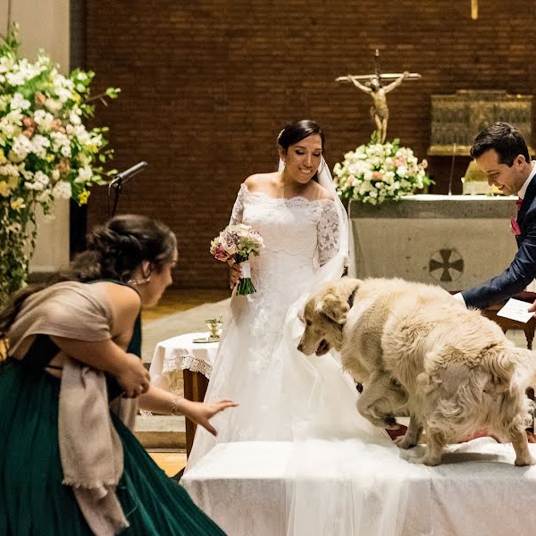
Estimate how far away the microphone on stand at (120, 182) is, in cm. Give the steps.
Opposite edges: (146, 161), (110, 216)
Actual size: about 33.1 cm
Apparent size = sqrt((146 - 110)^2 + (216 - 161)^2) = 66 px
Focal length: about 990 px
Distance = focal length * actual size / apparent size = 990 * 33.1 / 66 = 496.5 cm
